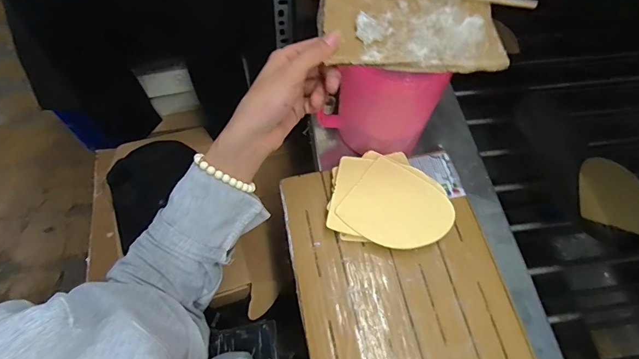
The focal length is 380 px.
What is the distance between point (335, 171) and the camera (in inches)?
19.92

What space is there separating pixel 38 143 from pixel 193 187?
4.844 ft

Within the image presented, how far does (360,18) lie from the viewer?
14.36 inches

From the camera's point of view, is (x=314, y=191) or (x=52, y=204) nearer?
(x=314, y=191)

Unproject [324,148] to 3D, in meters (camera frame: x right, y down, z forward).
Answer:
(0.007, -0.049, 0.588)

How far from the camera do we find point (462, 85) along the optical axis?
661mm

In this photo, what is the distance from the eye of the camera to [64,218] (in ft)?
4.387

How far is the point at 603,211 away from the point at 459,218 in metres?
0.232

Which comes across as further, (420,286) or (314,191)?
(314,191)

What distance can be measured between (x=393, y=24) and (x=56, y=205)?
4.798 feet

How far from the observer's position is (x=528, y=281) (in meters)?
0.466

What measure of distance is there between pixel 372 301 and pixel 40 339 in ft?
1.113

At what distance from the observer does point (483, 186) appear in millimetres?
533

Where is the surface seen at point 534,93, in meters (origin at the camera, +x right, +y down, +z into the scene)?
(0.383, -0.154, 0.671)

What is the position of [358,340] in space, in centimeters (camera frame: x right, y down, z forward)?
(4.4, 18.1, 42.6)

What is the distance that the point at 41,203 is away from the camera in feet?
4.534

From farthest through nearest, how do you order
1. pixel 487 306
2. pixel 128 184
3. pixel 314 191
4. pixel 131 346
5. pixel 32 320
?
1. pixel 128 184
2. pixel 314 191
3. pixel 487 306
4. pixel 131 346
5. pixel 32 320

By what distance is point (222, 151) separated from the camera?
13.36 inches

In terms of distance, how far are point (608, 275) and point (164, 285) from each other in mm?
1453

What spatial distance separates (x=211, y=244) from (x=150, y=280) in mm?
61

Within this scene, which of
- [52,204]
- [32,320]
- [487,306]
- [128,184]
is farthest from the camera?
[52,204]

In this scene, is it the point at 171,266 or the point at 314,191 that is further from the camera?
the point at 314,191

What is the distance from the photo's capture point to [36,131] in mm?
1468
